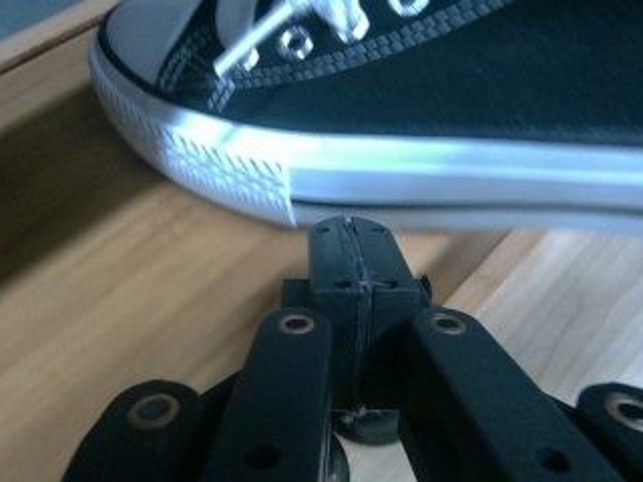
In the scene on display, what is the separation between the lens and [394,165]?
0.12 metres

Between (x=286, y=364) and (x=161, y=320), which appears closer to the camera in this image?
(x=286, y=364)

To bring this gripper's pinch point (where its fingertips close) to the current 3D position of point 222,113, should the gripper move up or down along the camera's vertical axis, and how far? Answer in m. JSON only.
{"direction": "up", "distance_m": 0.044}

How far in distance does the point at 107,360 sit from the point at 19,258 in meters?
0.05

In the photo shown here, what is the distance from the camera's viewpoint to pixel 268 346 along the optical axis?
0.220 ft

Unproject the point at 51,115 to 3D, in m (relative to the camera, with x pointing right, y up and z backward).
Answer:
(-0.115, 0.054, -0.181)

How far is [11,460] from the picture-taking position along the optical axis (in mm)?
106

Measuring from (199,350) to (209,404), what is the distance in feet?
0.19

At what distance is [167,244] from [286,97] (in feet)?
0.20

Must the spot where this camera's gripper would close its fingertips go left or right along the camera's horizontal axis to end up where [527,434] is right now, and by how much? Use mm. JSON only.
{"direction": "right", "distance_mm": 19}

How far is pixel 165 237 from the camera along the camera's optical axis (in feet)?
0.46

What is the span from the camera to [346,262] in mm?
85

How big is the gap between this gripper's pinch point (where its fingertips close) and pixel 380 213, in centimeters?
2.2

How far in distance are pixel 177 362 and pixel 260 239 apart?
0.04m

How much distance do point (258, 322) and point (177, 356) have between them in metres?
0.02

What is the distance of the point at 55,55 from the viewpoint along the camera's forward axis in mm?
203

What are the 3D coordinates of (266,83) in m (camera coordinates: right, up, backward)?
(-0.016, 0.046, -0.128)

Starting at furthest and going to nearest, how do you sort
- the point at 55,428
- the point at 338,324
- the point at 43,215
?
the point at 43,215, the point at 55,428, the point at 338,324

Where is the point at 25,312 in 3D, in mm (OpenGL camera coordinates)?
(-91, -22, -129)

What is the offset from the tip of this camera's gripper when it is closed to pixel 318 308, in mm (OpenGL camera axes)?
(-6, -4, 36)

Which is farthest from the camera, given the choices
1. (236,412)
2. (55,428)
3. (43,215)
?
(43,215)

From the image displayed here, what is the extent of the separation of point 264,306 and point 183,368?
0.089 ft

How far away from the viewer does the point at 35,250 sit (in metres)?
0.14

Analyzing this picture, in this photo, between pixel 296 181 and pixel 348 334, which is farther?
pixel 296 181

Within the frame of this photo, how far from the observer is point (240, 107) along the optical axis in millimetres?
125

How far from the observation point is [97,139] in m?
0.17
